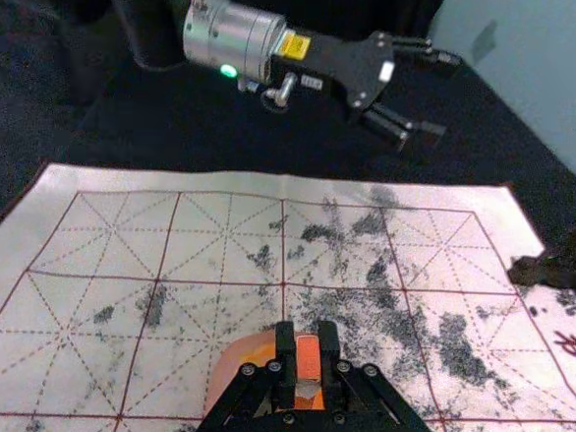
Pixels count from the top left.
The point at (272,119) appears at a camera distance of 49.0 cm.
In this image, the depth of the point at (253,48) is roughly 30.7 cm.
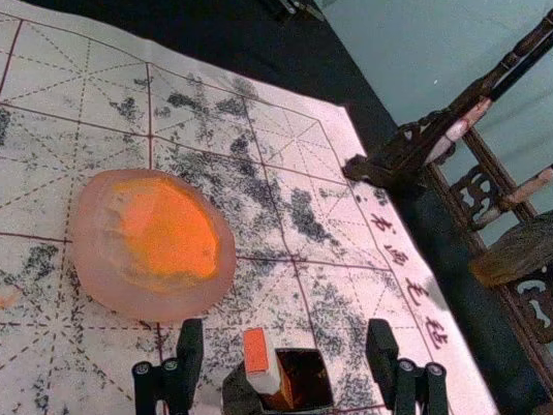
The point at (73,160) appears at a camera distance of 25.3 cm.
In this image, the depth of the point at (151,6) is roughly 43.4 cm.
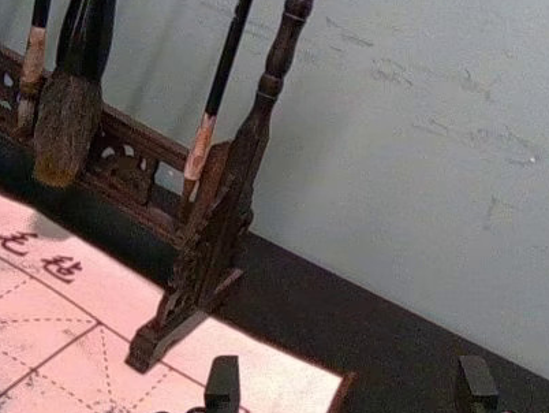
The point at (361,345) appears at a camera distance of 37.5 cm.
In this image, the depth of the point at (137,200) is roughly 33.3 cm.
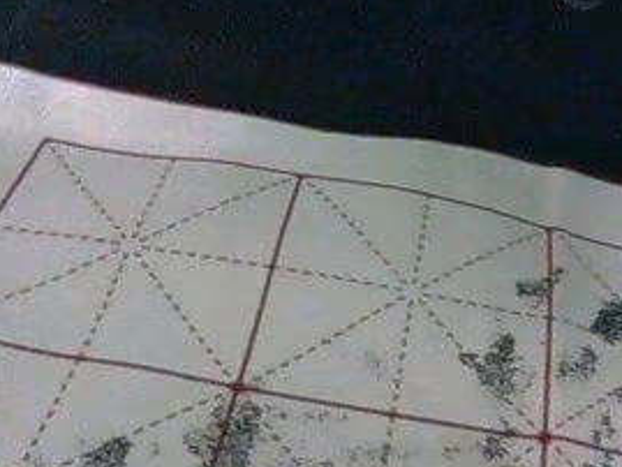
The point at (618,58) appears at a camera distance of 44.7 cm.
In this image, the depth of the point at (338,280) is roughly 32.5 cm.
